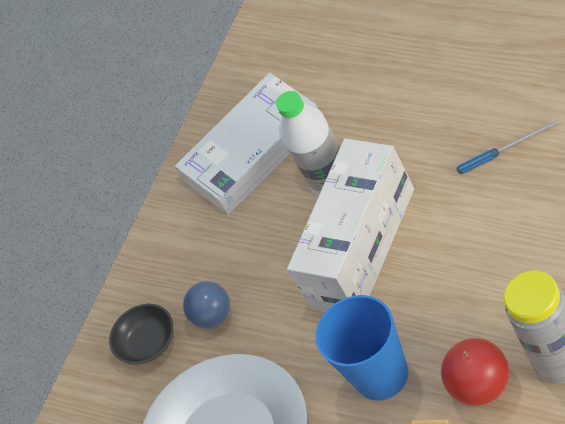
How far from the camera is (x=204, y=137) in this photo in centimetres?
265.8

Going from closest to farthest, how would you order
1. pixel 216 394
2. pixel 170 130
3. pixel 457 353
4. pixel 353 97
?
pixel 457 353, pixel 216 394, pixel 353 97, pixel 170 130

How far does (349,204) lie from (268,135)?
21.3cm

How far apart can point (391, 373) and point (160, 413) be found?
294 mm

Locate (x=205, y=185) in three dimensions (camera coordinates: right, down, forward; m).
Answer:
(-0.095, -0.032, 2.615)

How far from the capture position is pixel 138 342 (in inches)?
100.71

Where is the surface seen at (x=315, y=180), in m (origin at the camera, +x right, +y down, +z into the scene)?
(0.040, -0.038, 2.559)

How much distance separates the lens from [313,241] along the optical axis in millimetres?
2442

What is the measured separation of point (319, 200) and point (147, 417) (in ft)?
1.05

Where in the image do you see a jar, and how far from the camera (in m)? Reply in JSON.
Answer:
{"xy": [538, 322], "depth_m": 2.236}

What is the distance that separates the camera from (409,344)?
7.986 ft

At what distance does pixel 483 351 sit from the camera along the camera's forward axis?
2319 millimetres

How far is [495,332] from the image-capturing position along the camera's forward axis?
240.5 cm

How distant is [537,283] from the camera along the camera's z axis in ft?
7.36

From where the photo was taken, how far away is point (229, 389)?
2475mm

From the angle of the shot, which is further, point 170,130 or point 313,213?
point 170,130

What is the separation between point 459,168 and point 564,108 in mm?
146

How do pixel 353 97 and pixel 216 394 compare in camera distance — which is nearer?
pixel 216 394
